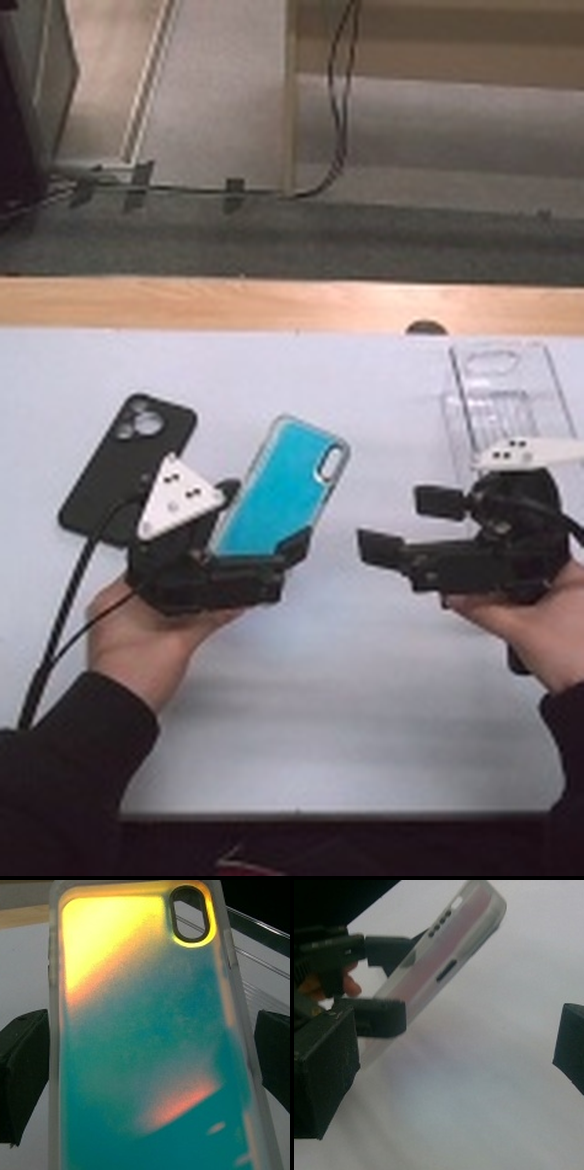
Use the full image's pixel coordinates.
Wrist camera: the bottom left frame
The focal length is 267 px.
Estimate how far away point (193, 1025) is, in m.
0.084
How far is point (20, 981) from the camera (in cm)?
27.0
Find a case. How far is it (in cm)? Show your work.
Pixel: (146, 1047)
Edges: (50, 1023), (248, 1022)
Span in the image = √((248 - 50)² + (1023 - 1022)²) = 198 px
Physical span ≈ 6.5 cm
Distance = focal length · physical span / span in the image = 267 · 6.5 / 198 = 8.8 cm
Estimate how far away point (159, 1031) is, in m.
0.084
